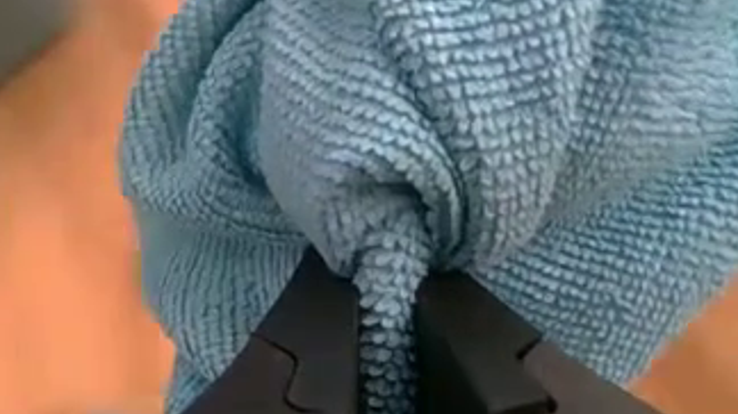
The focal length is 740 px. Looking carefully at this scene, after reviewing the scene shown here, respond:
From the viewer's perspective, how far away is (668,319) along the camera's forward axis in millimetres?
113

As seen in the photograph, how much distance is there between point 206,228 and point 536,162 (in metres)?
0.054

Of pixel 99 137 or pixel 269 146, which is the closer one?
pixel 269 146

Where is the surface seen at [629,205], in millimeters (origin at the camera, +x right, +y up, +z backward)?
(38, 0, -112)

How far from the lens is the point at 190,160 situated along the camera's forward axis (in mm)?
115

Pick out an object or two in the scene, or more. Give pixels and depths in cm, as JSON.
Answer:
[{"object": "blue towel", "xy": [390, 308], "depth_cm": 8.9}]

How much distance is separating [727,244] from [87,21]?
0.523 meters

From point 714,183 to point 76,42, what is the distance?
517 millimetres

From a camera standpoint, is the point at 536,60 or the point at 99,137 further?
the point at 99,137

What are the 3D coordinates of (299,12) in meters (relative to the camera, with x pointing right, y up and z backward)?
(-0.009, 0.026, -0.099)

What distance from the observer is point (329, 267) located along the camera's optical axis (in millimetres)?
94

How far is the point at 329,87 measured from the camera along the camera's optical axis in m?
0.093

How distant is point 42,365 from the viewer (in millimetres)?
460

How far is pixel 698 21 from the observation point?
104mm

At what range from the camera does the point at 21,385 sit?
46.1cm

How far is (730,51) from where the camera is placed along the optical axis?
0.361 ft

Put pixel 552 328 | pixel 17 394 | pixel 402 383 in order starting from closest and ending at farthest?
pixel 402 383
pixel 552 328
pixel 17 394

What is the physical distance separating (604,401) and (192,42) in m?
0.078
